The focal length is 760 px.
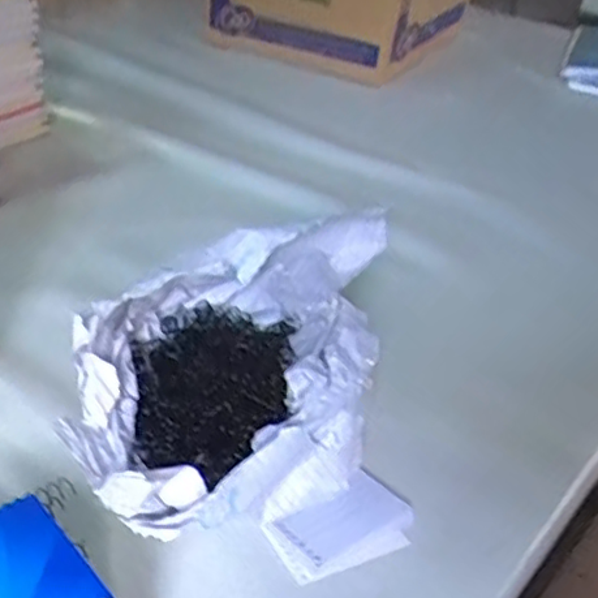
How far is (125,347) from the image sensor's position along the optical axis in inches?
18.84

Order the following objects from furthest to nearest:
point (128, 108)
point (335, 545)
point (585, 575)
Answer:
point (585, 575) → point (128, 108) → point (335, 545)

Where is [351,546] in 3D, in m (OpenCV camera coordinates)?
(0.032, 0.150, 0.455)

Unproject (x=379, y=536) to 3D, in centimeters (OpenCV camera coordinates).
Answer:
(4.9, 14.6, 46.4)

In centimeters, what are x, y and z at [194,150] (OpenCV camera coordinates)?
(-12.5, -17.0, 91.3)

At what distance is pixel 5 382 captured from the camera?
544 millimetres

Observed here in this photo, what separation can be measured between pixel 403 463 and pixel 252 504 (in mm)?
157

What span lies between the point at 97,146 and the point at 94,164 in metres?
0.04

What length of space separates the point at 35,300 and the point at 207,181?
28.4 centimetres

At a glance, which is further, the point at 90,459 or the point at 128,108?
the point at 128,108

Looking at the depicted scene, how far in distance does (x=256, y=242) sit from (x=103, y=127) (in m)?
0.54

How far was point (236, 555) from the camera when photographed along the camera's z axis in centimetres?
44.0

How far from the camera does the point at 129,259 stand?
703mm

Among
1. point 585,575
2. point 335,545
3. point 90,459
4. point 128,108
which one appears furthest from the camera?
point 585,575

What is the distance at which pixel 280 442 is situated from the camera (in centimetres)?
41.3

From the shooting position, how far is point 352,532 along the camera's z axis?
0.46 metres

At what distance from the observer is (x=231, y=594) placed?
1.362 feet

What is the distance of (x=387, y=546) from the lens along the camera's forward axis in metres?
0.46

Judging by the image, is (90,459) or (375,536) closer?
(90,459)

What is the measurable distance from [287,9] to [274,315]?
2.365ft

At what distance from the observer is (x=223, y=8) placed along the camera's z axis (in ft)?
3.95

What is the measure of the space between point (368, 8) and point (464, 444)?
2.381 ft
